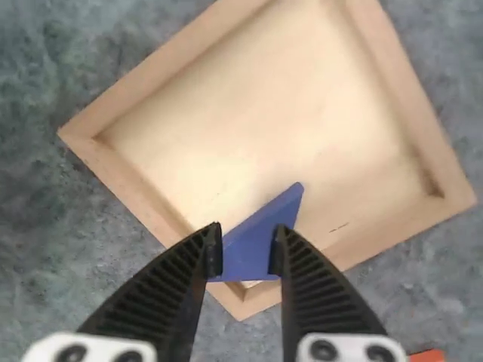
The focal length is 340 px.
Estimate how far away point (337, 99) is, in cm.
13.7
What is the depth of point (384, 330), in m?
0.080
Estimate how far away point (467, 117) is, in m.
0.141
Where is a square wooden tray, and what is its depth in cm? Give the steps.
Location: (287, 113)
Endpoints: (131, 211), (412, 69)
Apparent span = √((412 − 131)² + (211 − 69)²) = 315 px
Actual span ≈ 12.8 cm
Distance = focal length × actual span / apparent span = 340 × 12.8 / 315 = 13.8 cm
